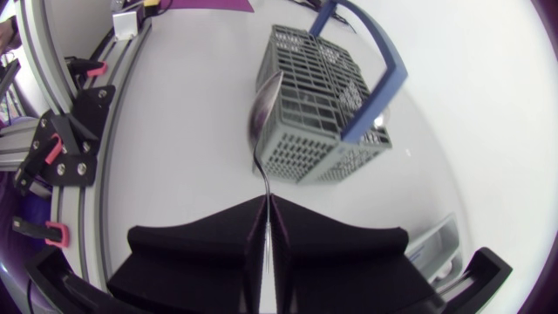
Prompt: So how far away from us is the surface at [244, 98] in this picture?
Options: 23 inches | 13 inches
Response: 13 inches

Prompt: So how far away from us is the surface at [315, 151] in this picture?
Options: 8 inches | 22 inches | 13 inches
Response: 8 inches

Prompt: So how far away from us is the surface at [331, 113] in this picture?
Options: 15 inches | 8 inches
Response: 8 inches

